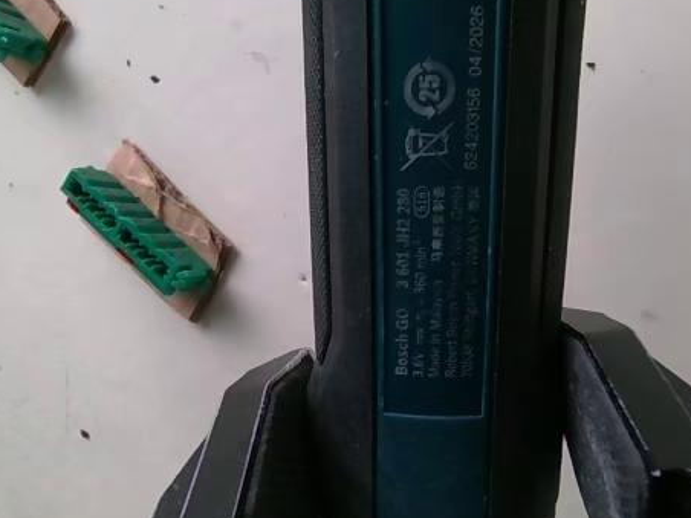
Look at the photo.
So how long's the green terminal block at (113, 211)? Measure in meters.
Approx. 0.048 m.
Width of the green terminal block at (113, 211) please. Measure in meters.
Approx. 0.014 m.
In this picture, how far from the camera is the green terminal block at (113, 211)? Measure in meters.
Approx. 0.164 m.
